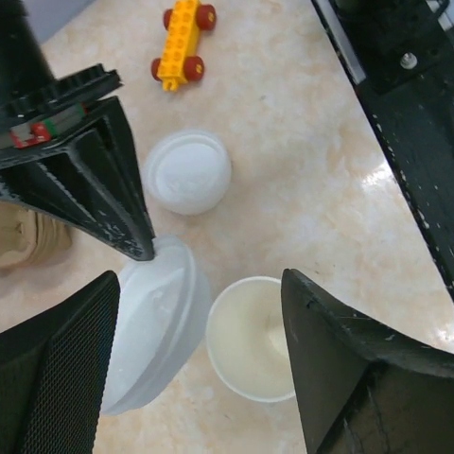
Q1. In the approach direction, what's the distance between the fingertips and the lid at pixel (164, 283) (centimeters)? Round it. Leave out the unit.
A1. 3

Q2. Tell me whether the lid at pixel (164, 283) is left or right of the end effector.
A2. left

